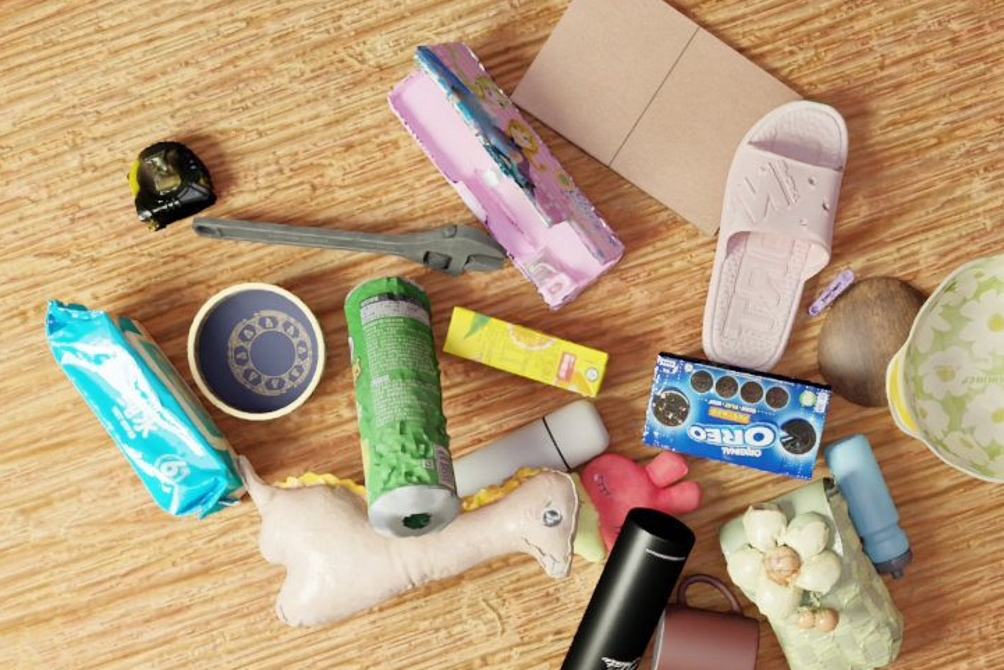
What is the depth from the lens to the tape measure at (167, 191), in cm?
107.6
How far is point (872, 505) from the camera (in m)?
1.090
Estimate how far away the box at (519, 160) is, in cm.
105.5
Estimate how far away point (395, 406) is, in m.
0.987
